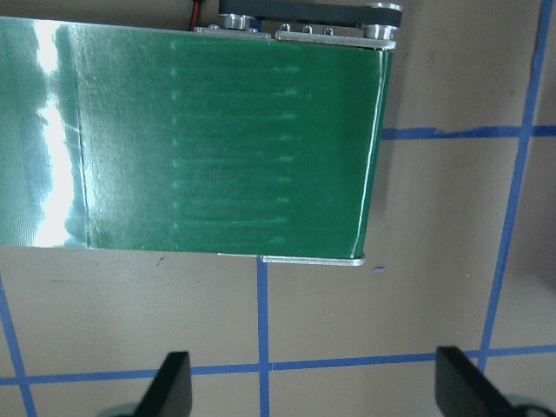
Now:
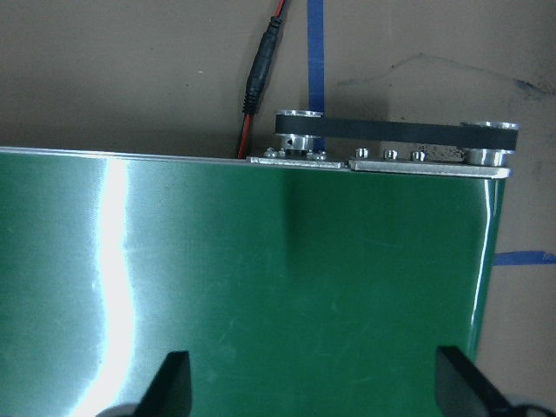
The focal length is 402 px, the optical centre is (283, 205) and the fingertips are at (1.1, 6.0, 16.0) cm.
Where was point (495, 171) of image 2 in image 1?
[384, 43]
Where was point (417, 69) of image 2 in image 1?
out of view
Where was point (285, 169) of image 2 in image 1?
[225, 37]
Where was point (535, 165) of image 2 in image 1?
[429, 55]
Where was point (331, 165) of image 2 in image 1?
[261, 35]
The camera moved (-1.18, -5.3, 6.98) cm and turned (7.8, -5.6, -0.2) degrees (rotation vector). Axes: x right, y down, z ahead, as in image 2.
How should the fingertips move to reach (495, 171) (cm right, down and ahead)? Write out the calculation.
Match in image 1: (384, 43)
Lens distortion: small
Without the rotation = (384, 43) rotated by (-7.8, 5.6, 0.2) degrees = (422, 100)
Parallax in x = 422 − 495 = -73 px
Pixels from centre = 422 − 283 = 139 px
Depth = (focal length × move right − pixels from centre × move ahead) / parallax = (402 × (-1.18) − 139 × 6.98) / (-73) = (-474.36 − 970.22) / (-73) = -1444.58 / (-73) = 19.8 cm
Right of the camera = (x − centre x) × depth / focal length = (495 − 283) × 19.8 / 402 = 10.4 cm
Down from the camera = (y − centre y) × depth / focal length = (171 − 205) × 19.8 / 402 = -1.7 cm
Offset = (right, down, depth) − fingertips = (10.4, -1.7, 19.8) − (1.1, 6.0, 16.0) = (9.3, -7.7, 3.8) cm
Between the fingers? no
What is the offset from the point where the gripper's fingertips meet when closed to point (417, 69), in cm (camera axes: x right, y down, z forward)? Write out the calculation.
Match in image 1: out of view, so can't triangulate
Depth ≈ 25.6 cm
Right of the camera = (x − centre x) × depth / focal length = (417 − 283) × 25.6 / 402 = 8.5 cm
Down from the camera = (y − centre y) × depth / focal length = (69 − 205) × 25.6 / 402 = -8.7 cm
Offset = (right, down, depth) − fingertips = (8.5, -8.7, 25.6) − (1.1, 6.0, 16.0) = (7.4, -14.7, 9.6) cm
Between the fingers? no
